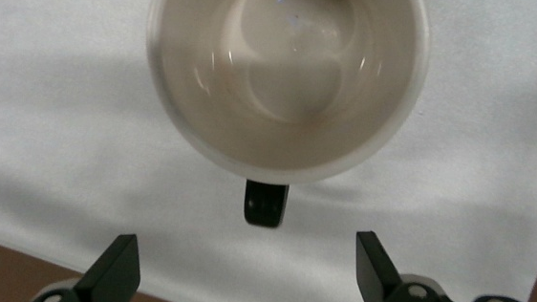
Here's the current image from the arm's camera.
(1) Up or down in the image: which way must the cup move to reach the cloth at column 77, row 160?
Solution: down
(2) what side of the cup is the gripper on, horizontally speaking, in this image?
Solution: left
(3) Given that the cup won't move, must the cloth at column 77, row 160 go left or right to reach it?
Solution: right
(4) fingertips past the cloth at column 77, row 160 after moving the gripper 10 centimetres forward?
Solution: Yes
